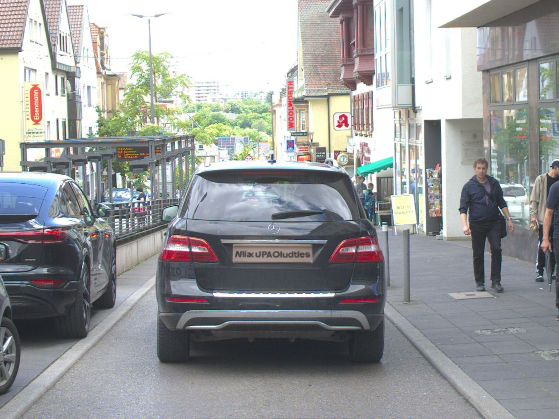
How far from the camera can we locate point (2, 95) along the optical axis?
200ft

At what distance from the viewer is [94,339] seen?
11448mm

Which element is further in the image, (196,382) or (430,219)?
(430,219)

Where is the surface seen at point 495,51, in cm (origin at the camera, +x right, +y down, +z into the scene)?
(411, -297, 2275)

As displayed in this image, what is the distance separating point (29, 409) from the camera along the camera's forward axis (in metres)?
8.04

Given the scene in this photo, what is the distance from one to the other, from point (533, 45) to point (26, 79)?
1762 inches

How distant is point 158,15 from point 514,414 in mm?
39120

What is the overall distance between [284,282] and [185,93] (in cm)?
3905

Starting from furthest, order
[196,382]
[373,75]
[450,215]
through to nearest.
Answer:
[373,75] → [450,215] → [196,382]

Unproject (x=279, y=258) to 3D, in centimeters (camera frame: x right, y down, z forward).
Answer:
(0, 38, 934)

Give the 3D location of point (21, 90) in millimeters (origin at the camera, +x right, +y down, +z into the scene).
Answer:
(-13140, -5993, 60848)

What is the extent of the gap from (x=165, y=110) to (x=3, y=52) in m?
17.6

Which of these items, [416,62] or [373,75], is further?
[373,75]

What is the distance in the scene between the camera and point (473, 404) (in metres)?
8.36

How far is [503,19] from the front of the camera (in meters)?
21.4

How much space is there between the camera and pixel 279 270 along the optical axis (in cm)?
932

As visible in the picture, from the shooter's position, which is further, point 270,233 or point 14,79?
point 14,79

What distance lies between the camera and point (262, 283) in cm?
929

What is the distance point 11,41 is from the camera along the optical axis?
6074 cm

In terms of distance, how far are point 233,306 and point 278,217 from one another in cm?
78

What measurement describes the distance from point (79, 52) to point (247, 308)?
69627 millimetres

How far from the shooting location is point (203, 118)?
48502 mm

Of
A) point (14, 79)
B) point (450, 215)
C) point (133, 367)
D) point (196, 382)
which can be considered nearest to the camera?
point (196, 382)
